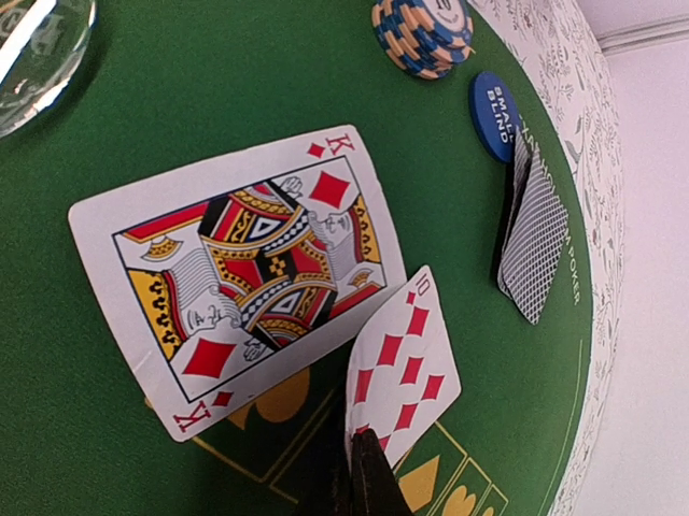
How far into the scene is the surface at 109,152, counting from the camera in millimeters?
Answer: 68 millimeters
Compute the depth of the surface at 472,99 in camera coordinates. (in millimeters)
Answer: 151 millimeters
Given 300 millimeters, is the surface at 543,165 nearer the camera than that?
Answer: Yes
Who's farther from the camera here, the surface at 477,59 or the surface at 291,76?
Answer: The surface at 477,59
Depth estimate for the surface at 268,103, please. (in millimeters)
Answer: 93 millimeters
